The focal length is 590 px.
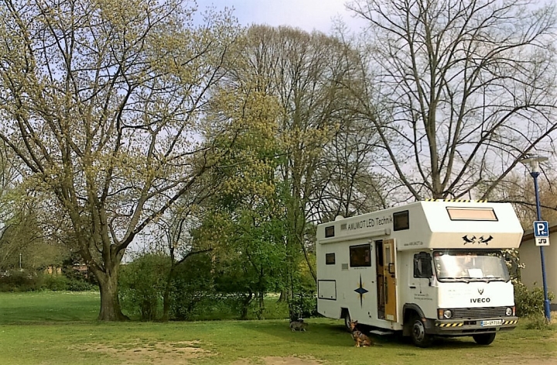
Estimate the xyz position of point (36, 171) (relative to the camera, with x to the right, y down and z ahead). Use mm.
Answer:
(-8153, -365, 19859)

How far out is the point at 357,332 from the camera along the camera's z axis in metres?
13.4

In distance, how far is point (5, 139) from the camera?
20.1m

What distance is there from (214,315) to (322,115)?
427 inches

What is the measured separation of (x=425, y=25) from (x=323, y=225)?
37.9 feet

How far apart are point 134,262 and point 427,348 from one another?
1643 centimetres

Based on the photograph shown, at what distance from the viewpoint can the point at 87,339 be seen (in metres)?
14.9

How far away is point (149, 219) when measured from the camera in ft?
68.0

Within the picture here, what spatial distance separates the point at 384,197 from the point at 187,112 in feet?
37.7

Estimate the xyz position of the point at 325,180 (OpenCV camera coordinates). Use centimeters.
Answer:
(233, -12, 2934)

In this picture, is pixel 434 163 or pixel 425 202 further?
pixel 434 163

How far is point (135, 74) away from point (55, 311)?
18015 mm

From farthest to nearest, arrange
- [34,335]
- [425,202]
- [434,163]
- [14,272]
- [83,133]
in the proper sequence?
[14,272] > [434,163] > [83,133] > [34,335] > [425,202]

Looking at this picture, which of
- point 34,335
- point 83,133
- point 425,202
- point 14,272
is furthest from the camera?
point 14,272

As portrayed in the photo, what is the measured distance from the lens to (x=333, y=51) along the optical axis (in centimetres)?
3073

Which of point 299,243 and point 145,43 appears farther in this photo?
point 299,243

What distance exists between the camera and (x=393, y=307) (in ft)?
43.8

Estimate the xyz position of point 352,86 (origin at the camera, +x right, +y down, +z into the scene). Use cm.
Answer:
(333, -432, 2655)

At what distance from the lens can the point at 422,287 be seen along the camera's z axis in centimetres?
1253

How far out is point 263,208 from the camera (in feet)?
84.3

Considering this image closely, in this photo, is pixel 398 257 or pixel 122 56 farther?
pixel 122 56

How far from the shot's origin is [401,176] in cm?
2600

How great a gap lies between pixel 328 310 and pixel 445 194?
10.2 meters
